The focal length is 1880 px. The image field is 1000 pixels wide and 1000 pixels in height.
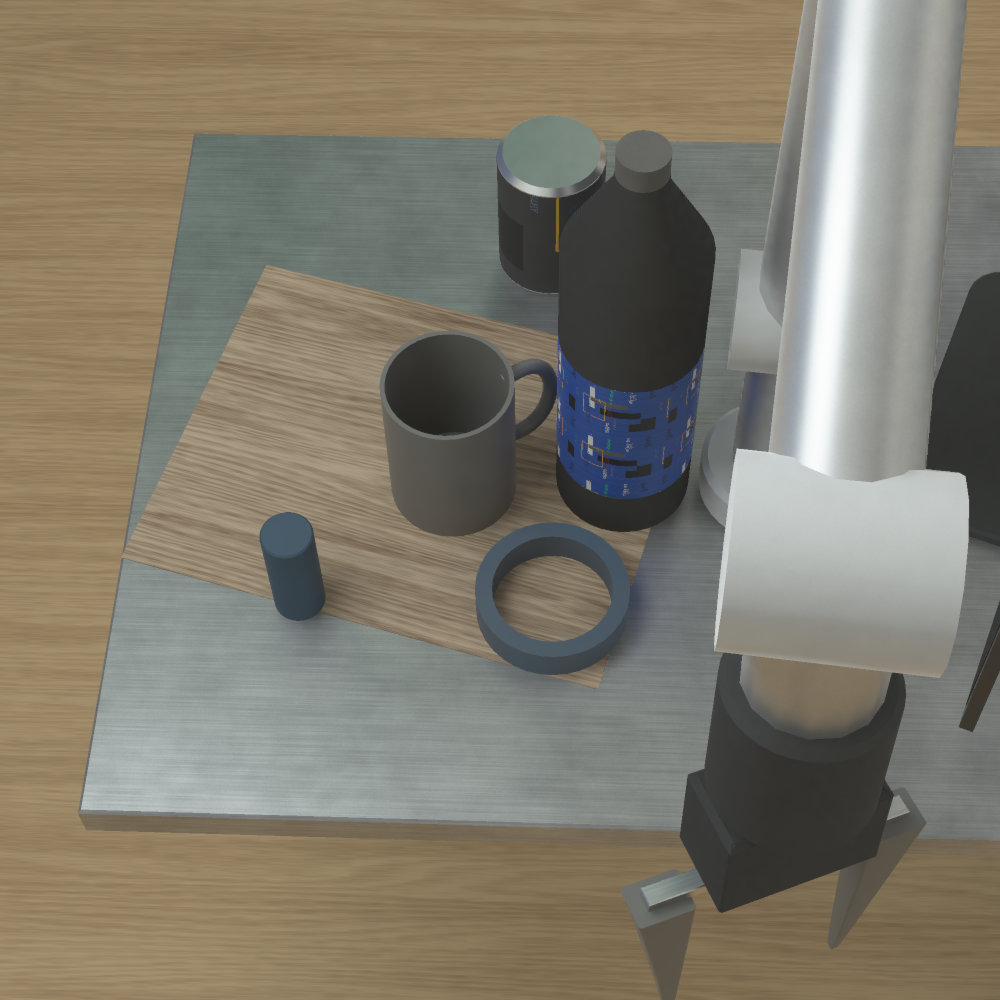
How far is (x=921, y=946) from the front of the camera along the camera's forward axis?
5.870 feet

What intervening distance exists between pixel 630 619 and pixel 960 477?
568 mm

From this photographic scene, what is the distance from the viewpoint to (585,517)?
123.1cm

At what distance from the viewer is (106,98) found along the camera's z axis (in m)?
2.409

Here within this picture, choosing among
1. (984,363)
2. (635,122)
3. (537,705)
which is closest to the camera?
(537,705)

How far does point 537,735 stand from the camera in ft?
3.785

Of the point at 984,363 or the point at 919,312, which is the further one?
the point at 984,363

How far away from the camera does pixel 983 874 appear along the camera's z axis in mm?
1827

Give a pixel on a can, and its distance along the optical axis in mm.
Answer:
(543, 193), 1249 mm

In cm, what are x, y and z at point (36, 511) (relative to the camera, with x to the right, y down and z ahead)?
(-51.0, 1.3, 207.2)

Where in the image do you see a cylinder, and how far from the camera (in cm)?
(293, 565), 114.1 cm

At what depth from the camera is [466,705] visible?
1166 millimetres

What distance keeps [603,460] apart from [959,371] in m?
0.284

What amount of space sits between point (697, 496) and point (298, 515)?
0.272 m

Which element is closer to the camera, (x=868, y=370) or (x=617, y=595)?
(x=868, y=370)

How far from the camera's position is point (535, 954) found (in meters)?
1.792

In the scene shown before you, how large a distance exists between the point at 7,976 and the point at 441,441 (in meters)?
0.921

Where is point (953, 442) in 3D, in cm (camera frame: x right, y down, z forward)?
(30.2, -3.8, 125.3)

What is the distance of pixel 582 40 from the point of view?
8.041ft
